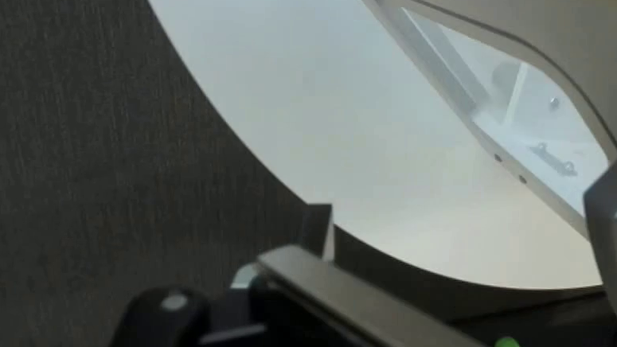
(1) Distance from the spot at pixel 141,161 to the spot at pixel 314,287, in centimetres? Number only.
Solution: 124
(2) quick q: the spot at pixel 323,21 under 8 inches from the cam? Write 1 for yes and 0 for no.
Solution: 0
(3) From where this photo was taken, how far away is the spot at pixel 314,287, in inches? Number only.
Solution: 4
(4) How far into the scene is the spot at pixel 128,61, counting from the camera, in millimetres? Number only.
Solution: 1181
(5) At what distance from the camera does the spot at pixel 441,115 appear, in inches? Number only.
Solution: 19
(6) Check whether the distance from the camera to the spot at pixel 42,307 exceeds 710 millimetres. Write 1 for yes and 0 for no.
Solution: 1
